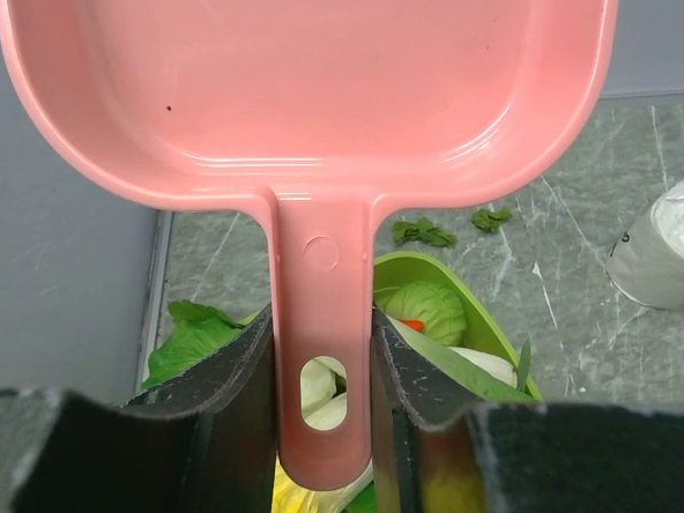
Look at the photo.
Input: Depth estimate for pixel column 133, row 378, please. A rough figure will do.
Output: 579 millimeters.
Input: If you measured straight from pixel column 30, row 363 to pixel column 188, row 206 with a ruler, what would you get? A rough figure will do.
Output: 387 millimeters.
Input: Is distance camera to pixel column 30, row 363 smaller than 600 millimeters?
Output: Yes.
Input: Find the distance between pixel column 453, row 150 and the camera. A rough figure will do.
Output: 134 millimeters.
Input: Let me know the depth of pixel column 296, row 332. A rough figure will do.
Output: 123 millimeters.
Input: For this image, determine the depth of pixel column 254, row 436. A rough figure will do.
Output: 85 millimeters.
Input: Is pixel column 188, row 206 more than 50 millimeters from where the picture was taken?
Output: Yes.
